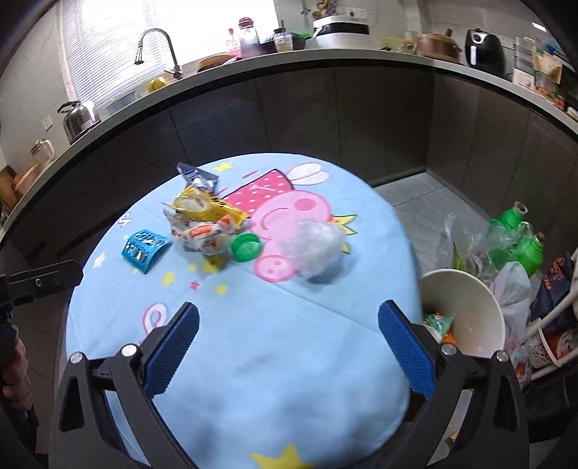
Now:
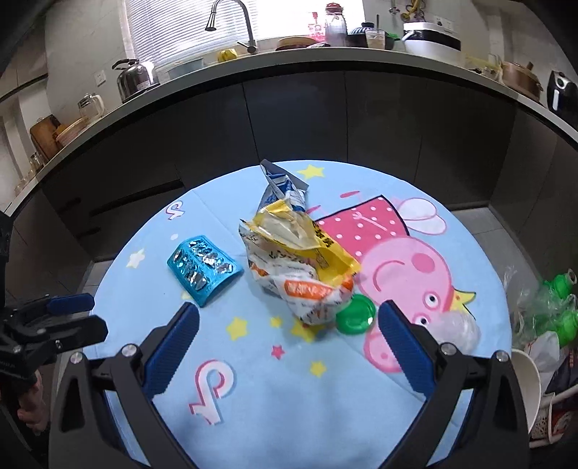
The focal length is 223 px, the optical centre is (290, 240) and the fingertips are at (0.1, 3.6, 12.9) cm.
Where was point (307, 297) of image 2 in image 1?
[200, 233]
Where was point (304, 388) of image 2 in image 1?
[213, 304]
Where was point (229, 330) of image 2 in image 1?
[163, 281]
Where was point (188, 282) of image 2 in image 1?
[135, 259]
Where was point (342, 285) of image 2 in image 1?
[222, 220]
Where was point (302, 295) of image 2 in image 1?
[198, 233]
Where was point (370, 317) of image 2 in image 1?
[256, 246]
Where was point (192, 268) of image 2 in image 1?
[138, 250]
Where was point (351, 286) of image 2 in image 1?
[228, 220]
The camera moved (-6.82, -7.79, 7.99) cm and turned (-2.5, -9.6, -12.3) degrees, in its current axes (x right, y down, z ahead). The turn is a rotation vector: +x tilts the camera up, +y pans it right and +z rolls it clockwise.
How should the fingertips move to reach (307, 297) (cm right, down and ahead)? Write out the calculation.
In image 1: (200, 233)
Lens distortion: small
Corrected for the turn = (200, 233) rotated by (2.5, 9.6, 12.3) degrees = (245, 210)
Shift in y = 210 - 297 = -87 px
Pixels from centre = 210 - 240 = -30 px
Depth = (focal length * move down - pixels from centre * move ahead) / shift = (223 * (-7.79) - (-30) * 7.99) / (-87) = (-1737.17 - (-239.7)) / (-87) = -1497.47 / (-87) = 17.2 cm
Right of the camera = (x - centre x) * depth / focal length = (307 - 290) * 17.2 / 223 = 1.3 cm
Down from the camera = (y - centre y) * depth / focal length = (297 - 240) * 17.2 / 223 = 4.4 cm
Offset = (right, down, depth) - fingertips = (1.3, 4.4, 17.2) - (0.1, 3.6, 12.9) = (1.2, 0.8, 4.3) cm
Would closing now pinch that exact spot? no
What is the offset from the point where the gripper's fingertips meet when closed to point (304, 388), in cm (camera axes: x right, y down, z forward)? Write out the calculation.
In image 1: (213, 304)
Lens distortion: too large to triangulate
Depth ≈ 15.5 cm
Right of the camera ≈ 1.2 cm
Down from the camera ≈ 12.3 cm
Offset = (right, down, depth) - fingertips = (1.2, 12.3, 15.5) - (0.1, 3.6, 12.9) = (1.1, 8.7, 2.6) cm
Would closing now pinch that exact spot? no
